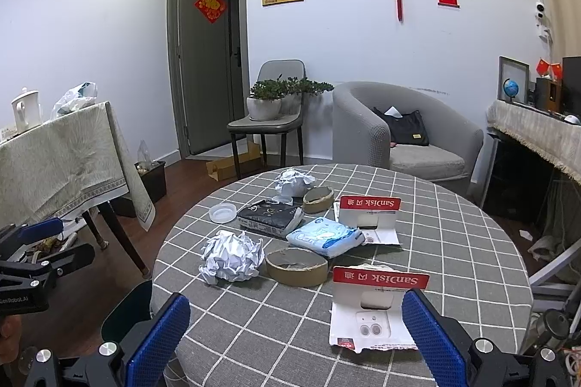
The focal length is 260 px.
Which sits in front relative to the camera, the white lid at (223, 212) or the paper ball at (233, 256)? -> paper ball
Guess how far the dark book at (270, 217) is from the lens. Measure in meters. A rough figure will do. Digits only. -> 0.33
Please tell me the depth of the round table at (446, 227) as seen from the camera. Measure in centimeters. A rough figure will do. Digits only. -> 33
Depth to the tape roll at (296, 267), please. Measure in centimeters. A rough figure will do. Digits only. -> 25
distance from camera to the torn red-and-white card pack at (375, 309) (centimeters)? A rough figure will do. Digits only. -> 21
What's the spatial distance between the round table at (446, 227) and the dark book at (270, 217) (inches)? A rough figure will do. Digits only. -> 10
